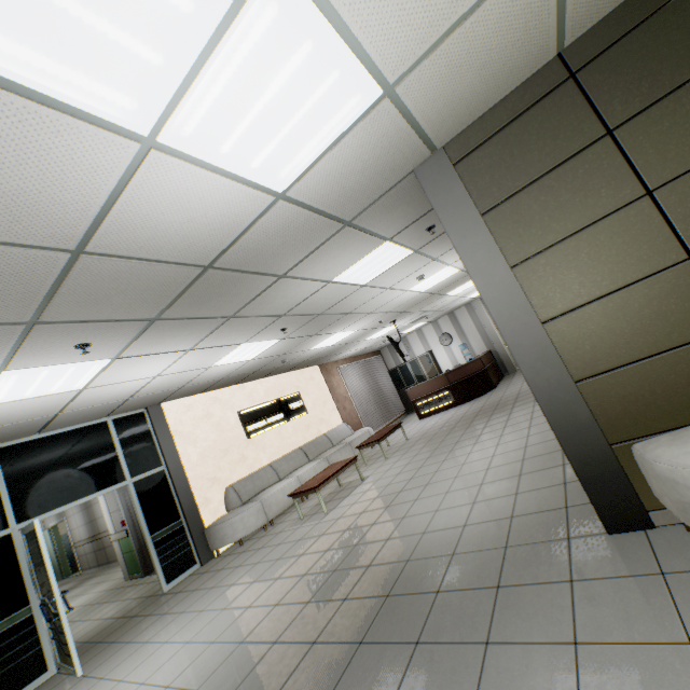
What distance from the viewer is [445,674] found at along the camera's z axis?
204 cm

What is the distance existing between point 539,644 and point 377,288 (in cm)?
507

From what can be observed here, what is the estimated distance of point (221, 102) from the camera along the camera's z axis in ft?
5.67

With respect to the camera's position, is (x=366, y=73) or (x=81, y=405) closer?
(x=366, y=73)

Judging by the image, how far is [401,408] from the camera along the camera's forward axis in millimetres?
15500

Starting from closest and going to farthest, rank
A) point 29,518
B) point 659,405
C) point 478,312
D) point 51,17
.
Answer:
point 51,17 → point 659,405 → point 29,518 → point 478,312

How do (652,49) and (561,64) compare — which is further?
(561,64)

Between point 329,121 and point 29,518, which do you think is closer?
point 329,121

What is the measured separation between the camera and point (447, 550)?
3324mm

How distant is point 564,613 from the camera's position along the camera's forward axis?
208 centimetres

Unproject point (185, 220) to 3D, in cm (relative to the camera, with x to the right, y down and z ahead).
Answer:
(-111, -87, 241)

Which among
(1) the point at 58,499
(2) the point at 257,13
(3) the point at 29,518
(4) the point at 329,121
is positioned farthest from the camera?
(1) the point at 58,499

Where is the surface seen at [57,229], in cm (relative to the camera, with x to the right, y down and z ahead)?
(-168, -68, 202)

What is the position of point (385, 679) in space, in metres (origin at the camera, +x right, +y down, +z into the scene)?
(0.26, 2.13, 2.19)

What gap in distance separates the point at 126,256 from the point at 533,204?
305 cm

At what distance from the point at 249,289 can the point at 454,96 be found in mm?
2632

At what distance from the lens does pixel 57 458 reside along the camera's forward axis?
5.73 m

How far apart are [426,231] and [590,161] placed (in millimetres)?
2228

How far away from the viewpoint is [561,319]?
2.61 m

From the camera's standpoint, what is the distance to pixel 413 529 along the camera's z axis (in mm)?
4082

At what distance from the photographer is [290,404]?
33.5 ft

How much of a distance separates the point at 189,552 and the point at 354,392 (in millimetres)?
7608

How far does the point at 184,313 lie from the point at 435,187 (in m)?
2.84
